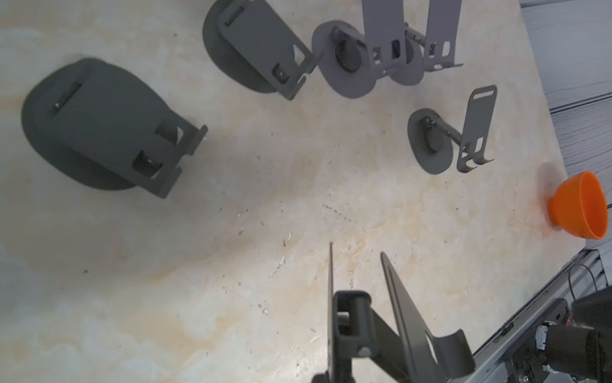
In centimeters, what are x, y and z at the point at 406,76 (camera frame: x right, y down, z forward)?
(13.2, -13.8, 38.0)

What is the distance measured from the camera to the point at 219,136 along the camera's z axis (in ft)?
0.825

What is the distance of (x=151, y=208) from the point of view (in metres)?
0.217

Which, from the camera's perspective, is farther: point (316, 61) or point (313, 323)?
point (316, 61)

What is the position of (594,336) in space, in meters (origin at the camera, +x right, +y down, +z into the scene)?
(0.369, 0.172, 0.331)

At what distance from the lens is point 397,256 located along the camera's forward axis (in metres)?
0.313

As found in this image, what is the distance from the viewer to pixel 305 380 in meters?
0.238

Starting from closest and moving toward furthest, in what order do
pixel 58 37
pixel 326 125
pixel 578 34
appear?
1. pixel 58 37
2. pixel 326 125
3. pixel 578 34

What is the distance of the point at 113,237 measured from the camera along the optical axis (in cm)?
20.2

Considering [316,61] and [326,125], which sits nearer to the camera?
[316,61]

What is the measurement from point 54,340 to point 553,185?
72.2 centimetres

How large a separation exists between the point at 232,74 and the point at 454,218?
12.17 inches

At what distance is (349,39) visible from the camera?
1.075 feet

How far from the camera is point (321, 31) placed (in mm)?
327

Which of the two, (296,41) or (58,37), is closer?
(58,37)

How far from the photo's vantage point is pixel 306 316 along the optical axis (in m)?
0.251

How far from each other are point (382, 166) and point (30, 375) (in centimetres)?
32.1

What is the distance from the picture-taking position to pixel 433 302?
12.77 inches

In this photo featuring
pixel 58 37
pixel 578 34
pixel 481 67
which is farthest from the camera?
pixel 578 34

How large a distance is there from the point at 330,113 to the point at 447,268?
0.749ft

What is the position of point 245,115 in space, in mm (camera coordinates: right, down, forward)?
(-52, -61, 266)

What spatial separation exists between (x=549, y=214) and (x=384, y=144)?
1.300ft

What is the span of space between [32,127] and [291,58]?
0.195 metres
